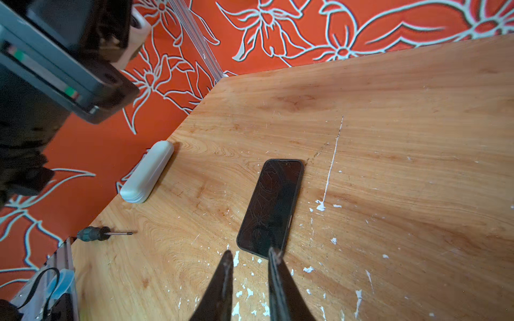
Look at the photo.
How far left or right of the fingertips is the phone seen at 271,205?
It's 2.9cm to the right.
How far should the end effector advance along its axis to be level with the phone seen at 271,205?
15.6cm or so.
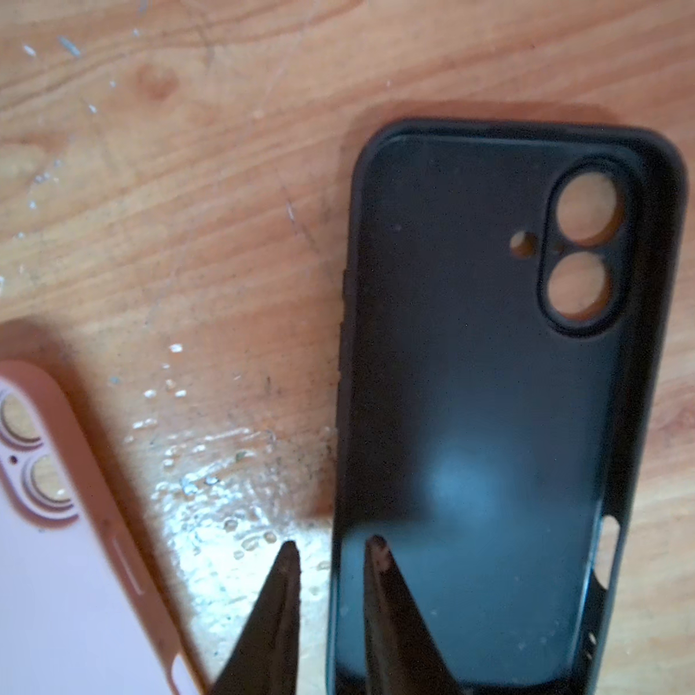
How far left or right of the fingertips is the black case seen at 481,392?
It's 3.8cm to the right.
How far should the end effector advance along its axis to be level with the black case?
2.4cm or so.
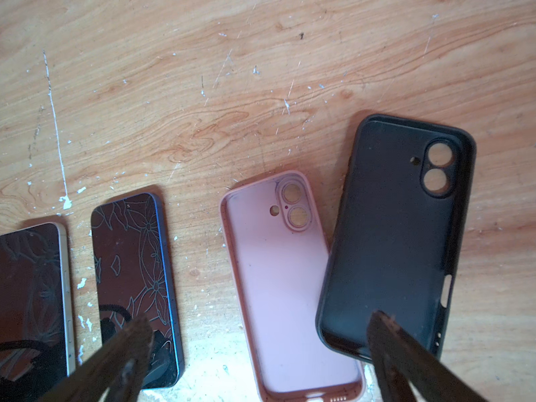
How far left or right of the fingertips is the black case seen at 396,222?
It's 9.3cm to the right.
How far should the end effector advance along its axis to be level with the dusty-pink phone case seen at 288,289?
6.1cm or so.
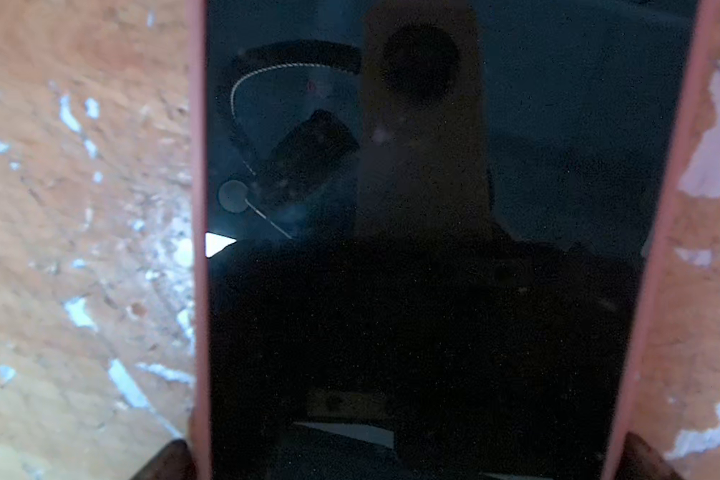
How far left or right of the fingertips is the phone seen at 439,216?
It's 0.5cm to the right.
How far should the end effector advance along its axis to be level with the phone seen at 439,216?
1.1cm or so.
